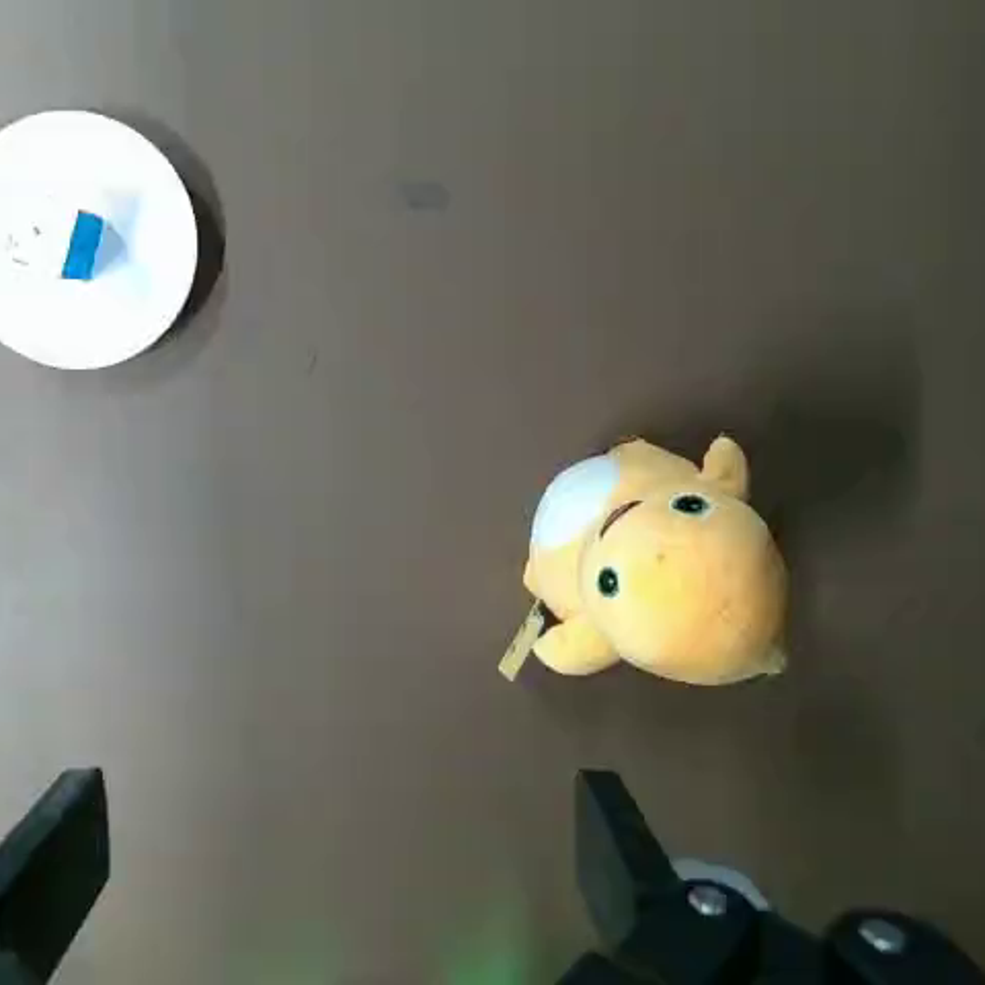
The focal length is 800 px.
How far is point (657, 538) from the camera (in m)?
0.423
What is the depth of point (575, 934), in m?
0.678
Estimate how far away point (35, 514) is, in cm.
63.0
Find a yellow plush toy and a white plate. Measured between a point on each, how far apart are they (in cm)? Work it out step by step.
Yellow plush toy: pixel (657, 573), depth ≈ 41.6 cm
White plate: pixel (50, 165), depth ≈ 58.2 cm
Gap across the image ≈ 48.4 cm
Depth gap = 58.2 − 41.6 = 16.6 cm
Straight-line distance = √(gap across the image² + depth gap²) = √(48.4² + 16.6²) = 51.2 cm
